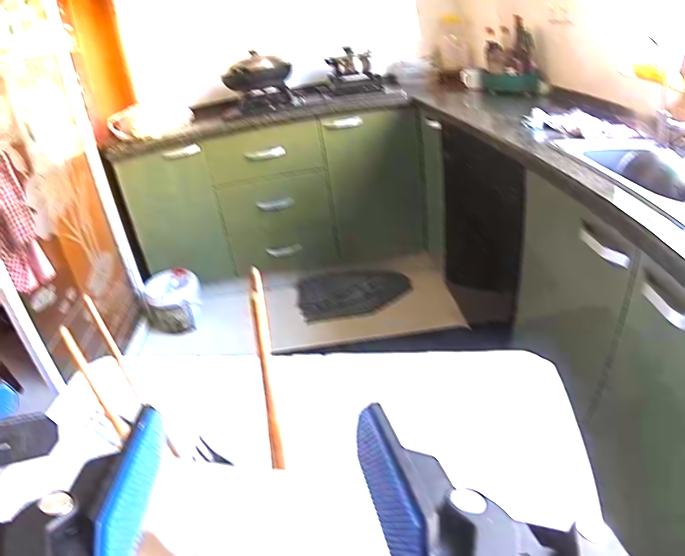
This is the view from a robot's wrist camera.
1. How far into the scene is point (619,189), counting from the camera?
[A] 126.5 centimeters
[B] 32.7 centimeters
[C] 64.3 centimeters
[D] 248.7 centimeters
C
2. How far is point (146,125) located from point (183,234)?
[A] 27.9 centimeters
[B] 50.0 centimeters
B
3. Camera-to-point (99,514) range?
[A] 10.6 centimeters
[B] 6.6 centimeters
B
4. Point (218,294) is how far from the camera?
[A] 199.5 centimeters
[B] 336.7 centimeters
A
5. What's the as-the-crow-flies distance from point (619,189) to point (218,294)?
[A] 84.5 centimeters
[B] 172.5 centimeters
B
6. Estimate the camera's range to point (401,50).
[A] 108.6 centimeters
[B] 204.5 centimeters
B
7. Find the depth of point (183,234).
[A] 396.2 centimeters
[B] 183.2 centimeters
B
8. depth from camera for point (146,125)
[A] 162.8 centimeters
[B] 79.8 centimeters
A
